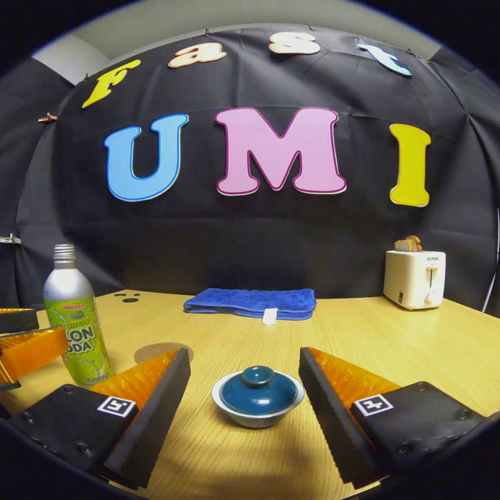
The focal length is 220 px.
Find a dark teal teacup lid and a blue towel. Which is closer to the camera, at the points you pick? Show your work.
Dark teal teacup lid: pixel (257, 391), depth: about 15.6 cm
Blue towel: pixel (244, 303), depth: about 62.7 cm
Compare the depths: 15.6 < 62.7
Closer: dark teal teacup lid
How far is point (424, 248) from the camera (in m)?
0.60
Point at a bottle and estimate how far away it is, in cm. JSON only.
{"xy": [68, 294], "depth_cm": 17.4}
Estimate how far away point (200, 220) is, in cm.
71.4
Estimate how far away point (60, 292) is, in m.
0.17
